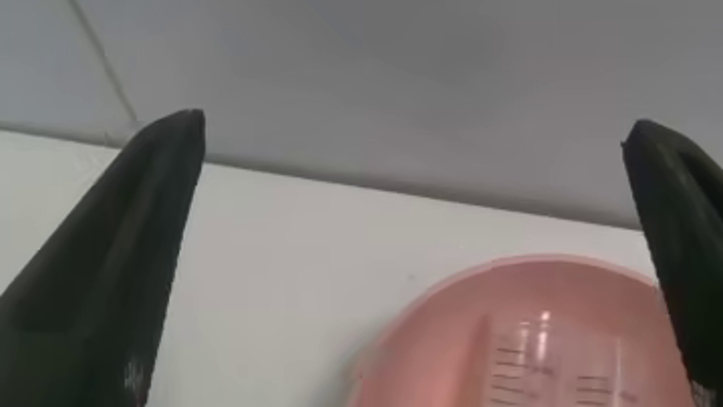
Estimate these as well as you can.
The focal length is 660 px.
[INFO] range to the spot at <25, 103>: 34.9 cm
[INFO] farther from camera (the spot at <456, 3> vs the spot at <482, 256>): the spot at <482, 256>
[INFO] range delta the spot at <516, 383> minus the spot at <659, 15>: 4.1 cm
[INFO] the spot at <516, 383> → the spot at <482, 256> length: 7.6 cm
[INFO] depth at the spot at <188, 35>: 27.5 cm
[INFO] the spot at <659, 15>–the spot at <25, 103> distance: 31.2 cm
